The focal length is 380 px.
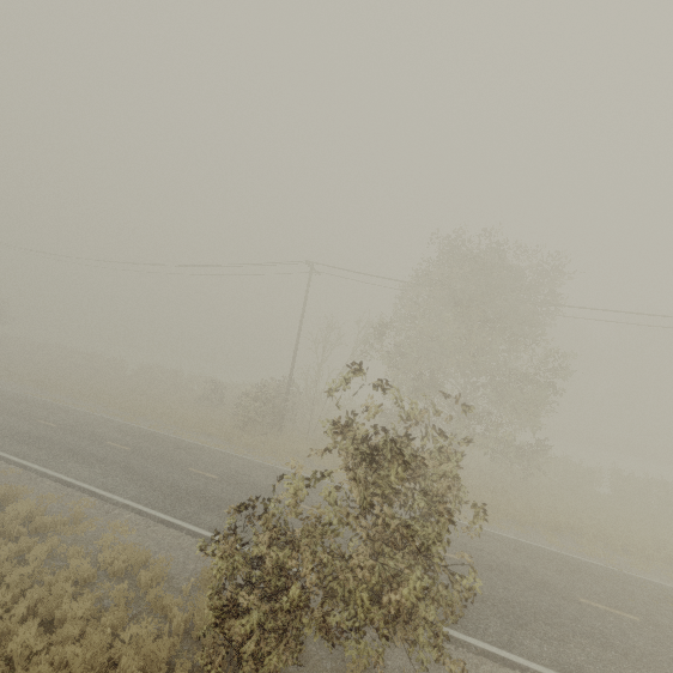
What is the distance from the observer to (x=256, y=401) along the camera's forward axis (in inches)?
1026

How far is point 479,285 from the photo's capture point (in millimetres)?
20617

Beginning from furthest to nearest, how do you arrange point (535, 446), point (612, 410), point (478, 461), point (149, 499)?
point (612, 410) → point (478, 461) → point (535, 446) → point (149, 499)

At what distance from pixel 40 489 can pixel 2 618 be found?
252 inches

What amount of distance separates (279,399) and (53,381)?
19.3 m

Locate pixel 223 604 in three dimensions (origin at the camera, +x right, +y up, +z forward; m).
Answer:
(-1.84, -4.36, 6.49)

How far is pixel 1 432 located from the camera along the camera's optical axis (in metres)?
18.1

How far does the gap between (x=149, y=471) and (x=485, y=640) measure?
525 inches

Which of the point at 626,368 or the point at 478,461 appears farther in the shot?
the point at 626,368

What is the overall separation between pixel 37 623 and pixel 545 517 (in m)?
19.7

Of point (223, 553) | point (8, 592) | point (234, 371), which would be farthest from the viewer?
point (234, 371)

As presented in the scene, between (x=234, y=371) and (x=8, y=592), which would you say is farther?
(x=234, y=371)

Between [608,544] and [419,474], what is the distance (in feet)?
47.9

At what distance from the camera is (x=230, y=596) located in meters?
6.96

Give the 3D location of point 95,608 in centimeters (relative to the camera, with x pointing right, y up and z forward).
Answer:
(-527, -594, 873)

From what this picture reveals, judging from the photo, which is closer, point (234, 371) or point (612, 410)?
point (612, 410)

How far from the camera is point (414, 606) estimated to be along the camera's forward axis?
7596 millimetres

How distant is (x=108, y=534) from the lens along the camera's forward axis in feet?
36.2

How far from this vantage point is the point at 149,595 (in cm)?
881
